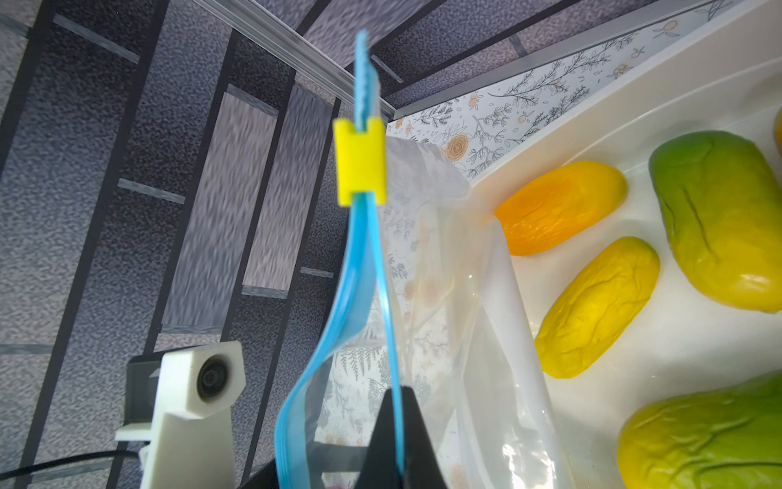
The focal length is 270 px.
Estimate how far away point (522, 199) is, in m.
0.26
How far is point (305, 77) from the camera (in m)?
0.50
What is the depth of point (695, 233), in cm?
18.1
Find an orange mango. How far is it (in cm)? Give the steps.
Pixel: (563, 202)
Opposite edges: (544, 174), (577, 233)
Span in the image = sqrt((577 - 544)**2 + (233 - 174)**2) = 68 px
Physical span ~ 5.8 cm
Distance = focal length * physical span / span in the image = 270 * 5.8 / 68 = 23.0 cm
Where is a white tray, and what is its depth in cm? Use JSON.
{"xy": [693, 345], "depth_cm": 19.8}
